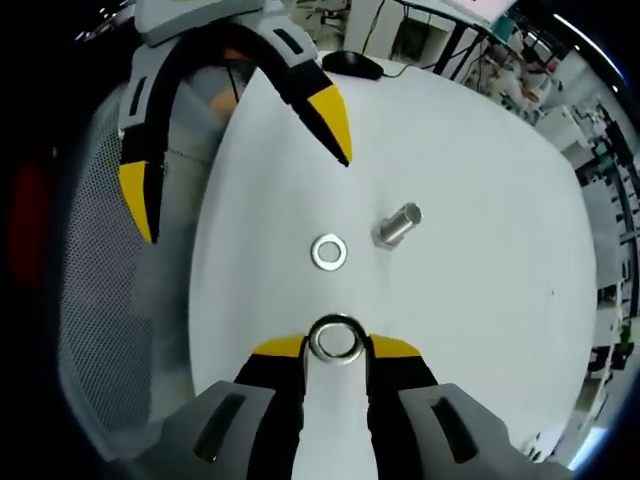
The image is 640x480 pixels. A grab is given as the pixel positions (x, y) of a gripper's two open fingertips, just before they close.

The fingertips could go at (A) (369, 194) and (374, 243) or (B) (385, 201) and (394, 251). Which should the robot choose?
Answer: B

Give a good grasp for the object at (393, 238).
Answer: [[371, 222], [421, 227]]

